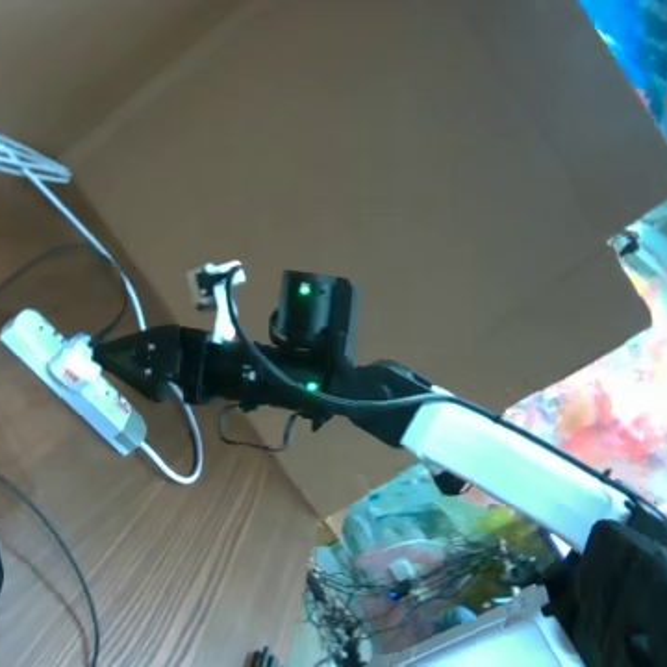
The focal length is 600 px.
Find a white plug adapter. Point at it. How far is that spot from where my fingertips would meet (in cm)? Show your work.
Where the fingertips would meet: at (293, 547), depth ≈ 9.5 cm
White plug adapter: at (52, 354), depth ≈ 66.5 cm
Forward = object depth - fingertip depth = 66.5 - 9.5 = 57.0 cm
Right of the fingertips ≈ -27.3 cm
Down from the fingertips ≈ -1.1 cm
Straight-line distance = sqrt(forward^2 + right^2 + down^2) = sqrt(57.0^2 + (-27.3)^2 + (-1.1)^2) = 63.2 cm
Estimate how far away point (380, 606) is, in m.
2.743
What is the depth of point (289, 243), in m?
0.978
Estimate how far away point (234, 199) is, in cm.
97.5
